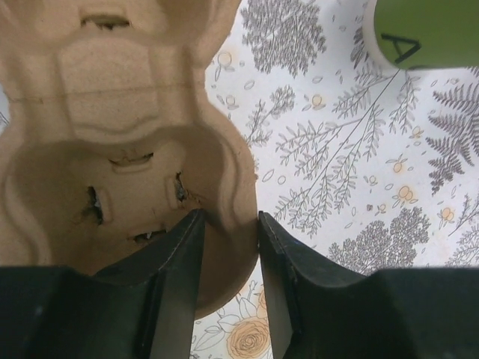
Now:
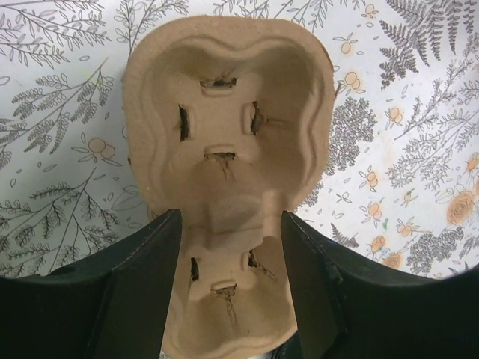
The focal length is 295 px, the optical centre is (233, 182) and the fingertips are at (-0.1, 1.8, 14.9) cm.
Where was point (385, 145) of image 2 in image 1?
[439, 242]
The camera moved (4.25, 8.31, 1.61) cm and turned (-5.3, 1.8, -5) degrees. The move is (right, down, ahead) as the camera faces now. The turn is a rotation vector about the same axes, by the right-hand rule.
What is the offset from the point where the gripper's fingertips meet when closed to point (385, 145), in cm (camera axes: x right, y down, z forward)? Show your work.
Match in image 1: (439, 242)
Lens distortion: small
Corrected for the turn = (439, 242) rotated by (5.3, -1.8, 5) degrees = (418, 230)
Parallax in y = 230 − 145 = 85 px
Pixels from centre = 230 − 182 = 48 px
Depth = (focal length × move down − pixels from centre × move ahead) / parallax = (295 × 8.31 − 48 × 1.61) / 85 = (2451.45 − 77.28) / 85 = 2374.17 / 85 = 27.9 cm
Right of the camera = (x − centre x) × depth / focal length = (385 − 233) × 27.9 / 295 = 14.4 cm
Down from the camera = (y − centre y) × depth / focal length = (145 − 182) × 27.9 / 295 = -3.5 cm
From the fingertips = (right, down, depth) − fingertips = (14.4, -3.5, 27.9) − (-0.1, 1.8, 14.9) = (14.5, -5.3, 13.0) cm
Between the fingers? no
